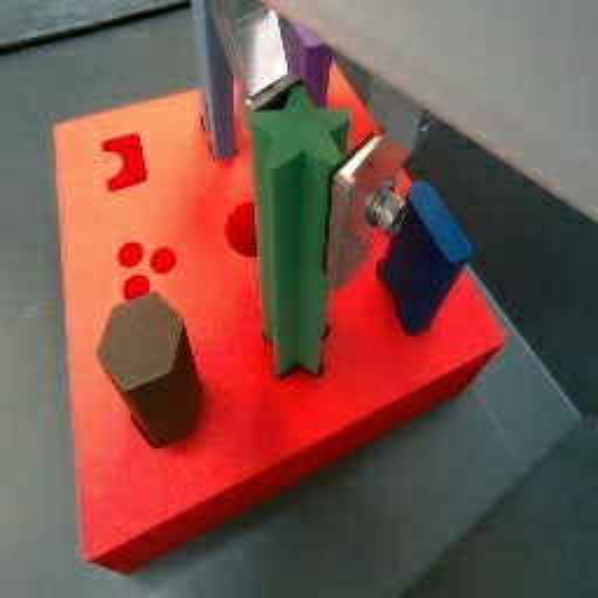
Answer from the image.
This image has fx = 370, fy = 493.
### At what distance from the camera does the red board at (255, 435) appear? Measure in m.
0.177 m

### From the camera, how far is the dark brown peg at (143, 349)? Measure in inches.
5.2 in

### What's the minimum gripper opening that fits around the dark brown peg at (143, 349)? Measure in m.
0.029 m

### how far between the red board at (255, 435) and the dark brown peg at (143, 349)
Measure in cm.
6.7 cm

